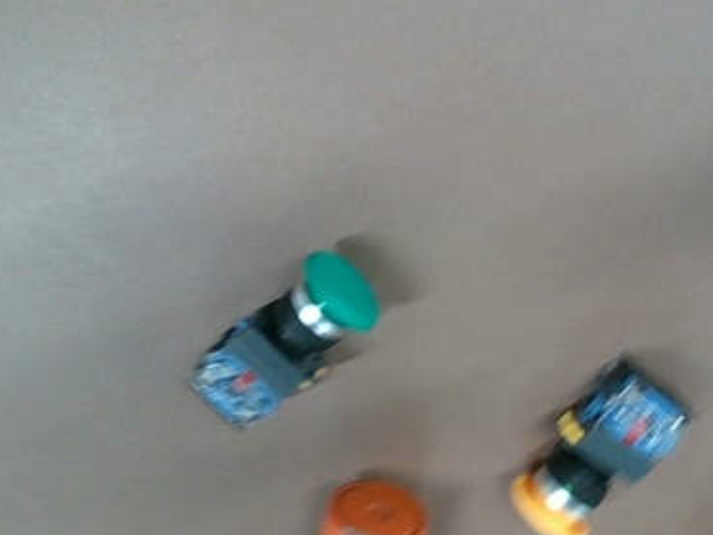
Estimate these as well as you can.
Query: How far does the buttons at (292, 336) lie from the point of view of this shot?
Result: I'd estimate 29.9 cm.
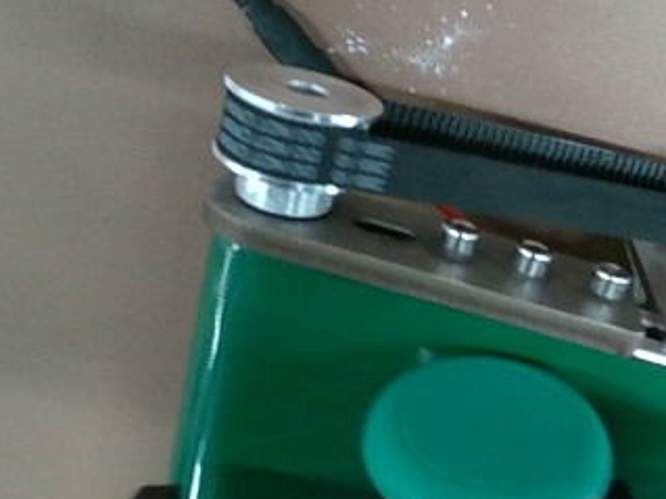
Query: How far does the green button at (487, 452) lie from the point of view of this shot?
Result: I'd estimate 12.8 cm.
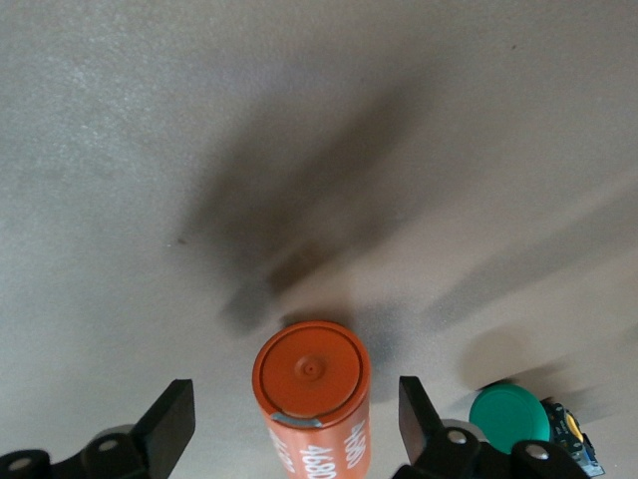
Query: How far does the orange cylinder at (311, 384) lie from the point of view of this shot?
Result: I'd estimate 14.3 cm.
